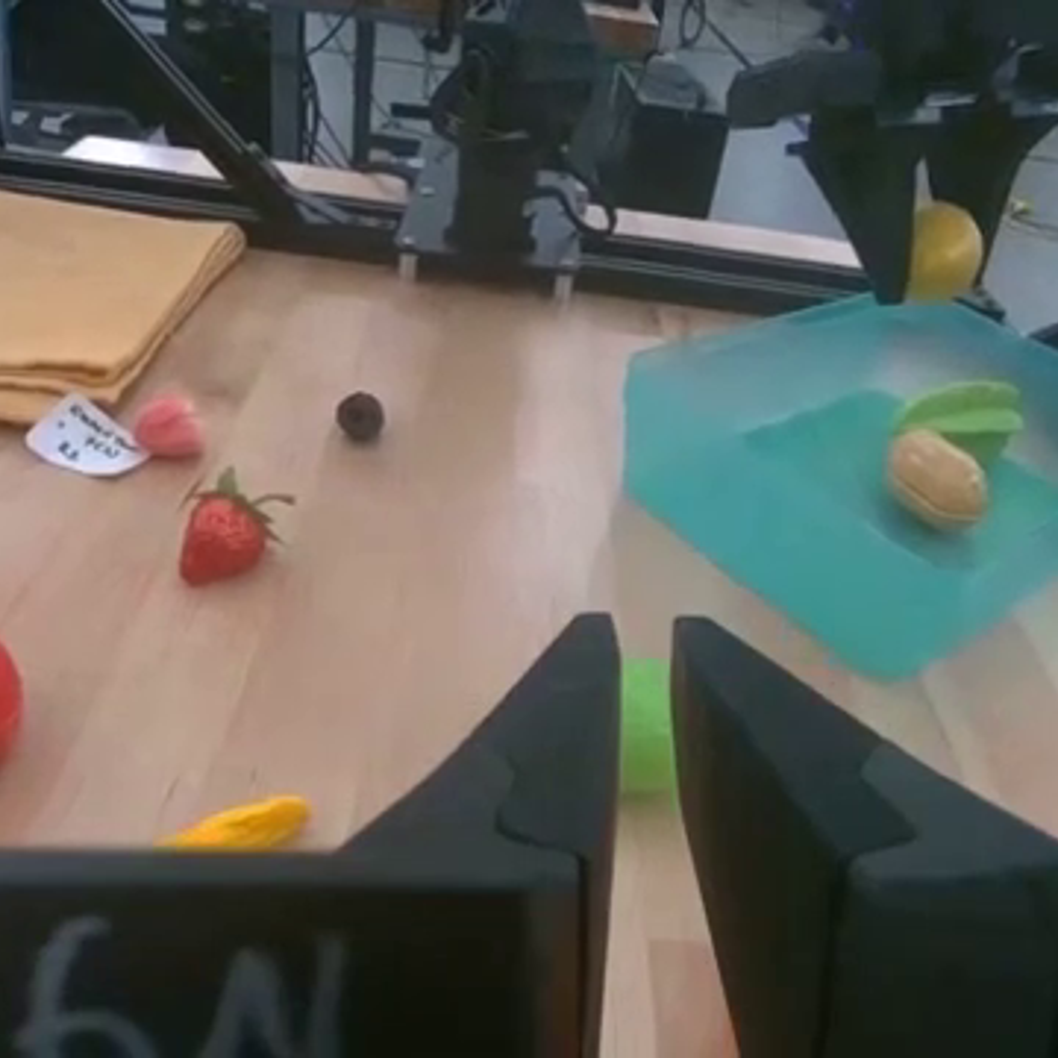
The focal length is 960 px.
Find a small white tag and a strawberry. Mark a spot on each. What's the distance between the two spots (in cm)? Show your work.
Small white tag: at (77, 439), depth ≈ 43.9 cm
Strawberry: at (230, 524), depth ≈ 37.8 cm
Offset in the image plane ≈ 9.9 cm
Depth offset = 43.9 - 37.8 = 6.1 cm
Straight-line distance = sqrt(offset in the image plane^2 + depth offset^2) = sqrt(9.9^2 + 6.1^2) = 11.6 cm
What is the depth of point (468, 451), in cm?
49.4
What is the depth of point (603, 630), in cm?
10.0
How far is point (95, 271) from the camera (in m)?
0.551
